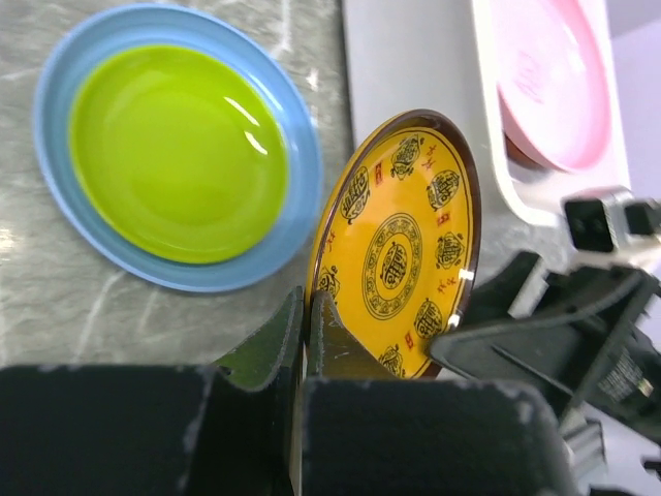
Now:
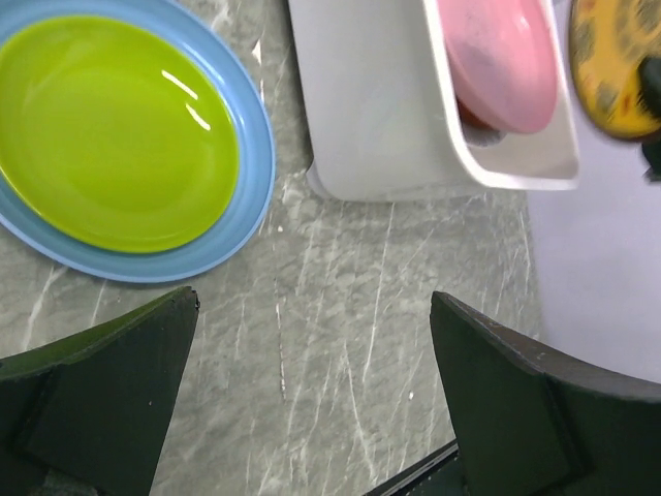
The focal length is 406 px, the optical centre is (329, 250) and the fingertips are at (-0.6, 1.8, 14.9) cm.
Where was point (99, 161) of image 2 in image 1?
[163, 176]
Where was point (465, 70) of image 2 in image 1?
[514, 108]
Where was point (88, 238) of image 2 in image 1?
[147, 246]
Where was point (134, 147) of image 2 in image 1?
[195, 166]
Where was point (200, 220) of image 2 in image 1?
[248, 237]
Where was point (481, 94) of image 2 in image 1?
[529, 133]
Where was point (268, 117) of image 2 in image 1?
[317, 140]
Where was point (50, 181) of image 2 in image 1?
[119, 192]
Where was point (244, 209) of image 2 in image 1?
[287, 228]
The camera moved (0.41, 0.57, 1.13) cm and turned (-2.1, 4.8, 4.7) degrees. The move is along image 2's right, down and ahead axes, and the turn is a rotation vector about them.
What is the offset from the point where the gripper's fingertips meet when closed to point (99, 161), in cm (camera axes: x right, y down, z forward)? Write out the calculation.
Match in image 1: (163, 176)
Lens distortion: small, but the shift is too small to rely on once the turn is undone
Depth ≈ 25.1 cm
Right of the camera ≈ -14.4 cm
Down from the camera ≈ -5.6 cm
From the fingertips = (right, down, depth) − fingertips = (-14.4, -5.6, 25.1) − (-0.6, 1.8, 14.9) = (-13.8, -7.4, 10.2) cm
Between the fingers? no
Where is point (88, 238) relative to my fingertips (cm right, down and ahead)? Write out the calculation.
Match in image 1: (147, 246)
Lens distortion: small, but the shift is too small to rely on once the turn is undone
Depth ≈ 23.3 cm
Right of the camera ≈ -14.0 cm
Down from the camera ≈ -0.7 cm
From the fingertips = (right, down, depth) − fingertips = (-14.0, -0.7, 23.3) − (-0.6, 1.8, 14.9) = (-13.4, -2.5, 8.4) cm
Between the fingers? no
